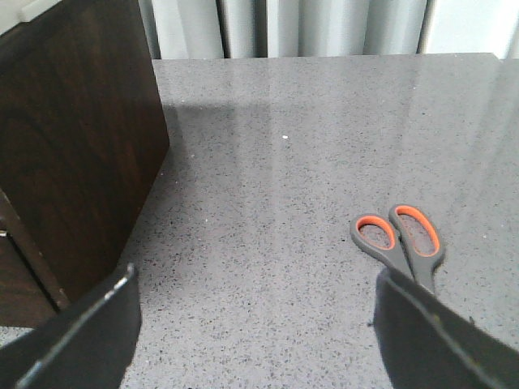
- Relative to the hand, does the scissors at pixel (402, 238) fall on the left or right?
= right
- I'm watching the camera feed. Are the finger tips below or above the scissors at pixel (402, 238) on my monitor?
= below
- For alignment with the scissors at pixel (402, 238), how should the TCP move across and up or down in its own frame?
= right 0.129 m, then down 0.100 m
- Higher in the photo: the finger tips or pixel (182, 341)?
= the finger tips
